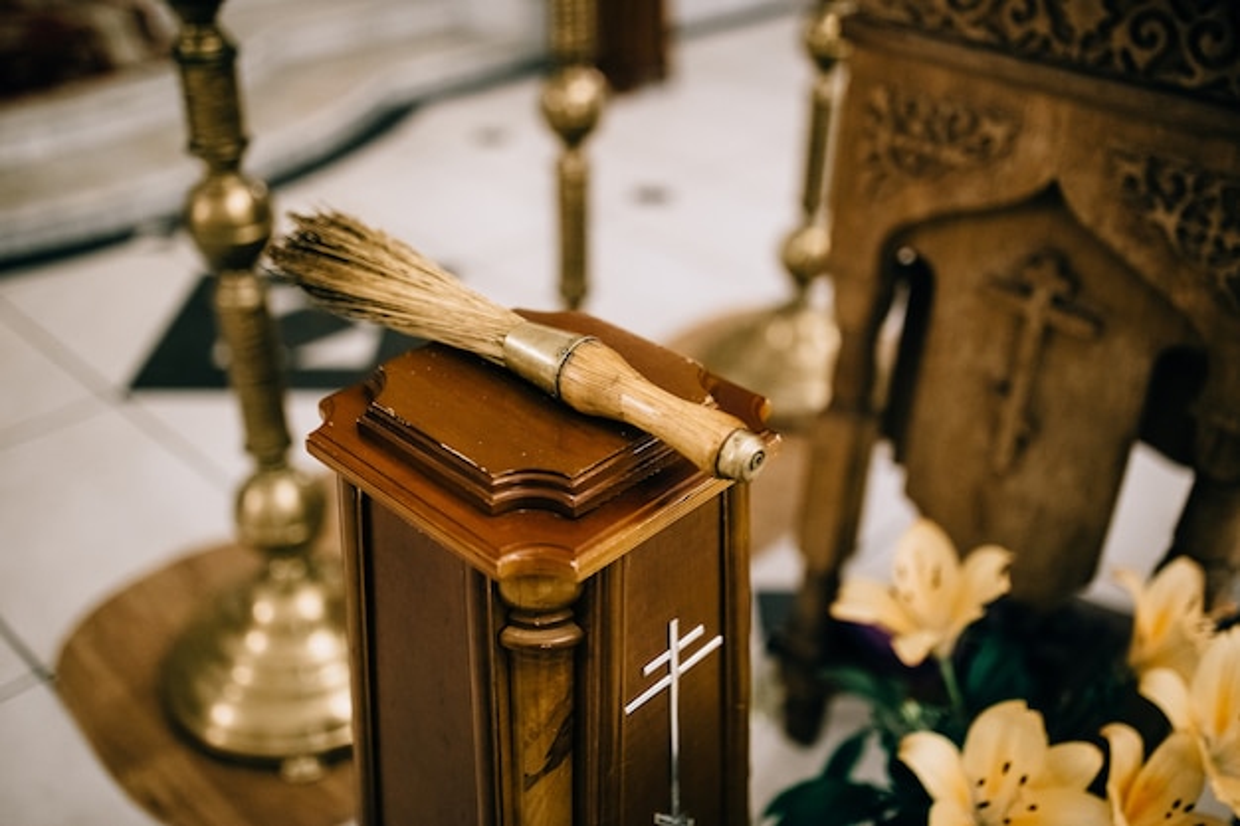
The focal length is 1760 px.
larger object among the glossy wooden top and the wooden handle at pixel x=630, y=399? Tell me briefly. The glossy wooden top, I'd say.
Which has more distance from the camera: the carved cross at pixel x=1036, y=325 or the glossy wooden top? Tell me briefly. The farther one is the carved cross.
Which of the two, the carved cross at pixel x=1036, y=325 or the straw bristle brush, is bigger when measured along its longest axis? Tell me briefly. the straw bristle brush
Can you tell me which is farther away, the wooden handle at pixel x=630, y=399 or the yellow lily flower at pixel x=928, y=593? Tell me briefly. Probably the yellow lily flower.
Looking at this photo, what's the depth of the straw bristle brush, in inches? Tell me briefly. The depth is 43.0 inches.
